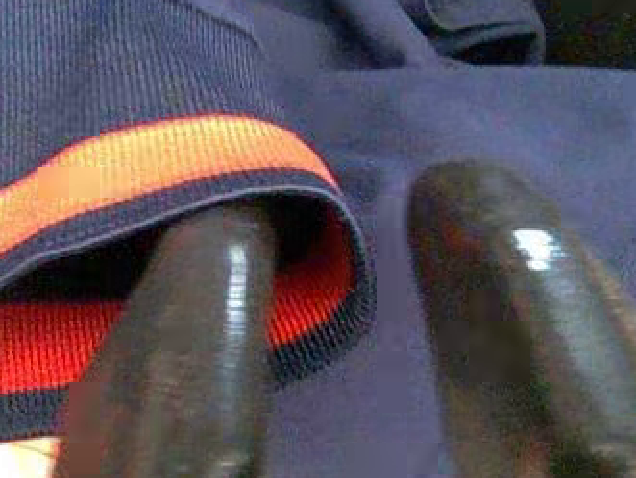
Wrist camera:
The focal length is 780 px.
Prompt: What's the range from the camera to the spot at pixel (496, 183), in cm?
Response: 8.4 centimeters

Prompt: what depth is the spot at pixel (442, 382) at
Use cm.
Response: 8.6 centimeters

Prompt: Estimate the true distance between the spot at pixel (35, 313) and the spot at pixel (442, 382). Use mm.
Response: 56 millimeters

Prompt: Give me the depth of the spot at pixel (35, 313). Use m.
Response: 0.106 meters

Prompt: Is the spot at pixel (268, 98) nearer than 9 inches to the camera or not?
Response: Yes

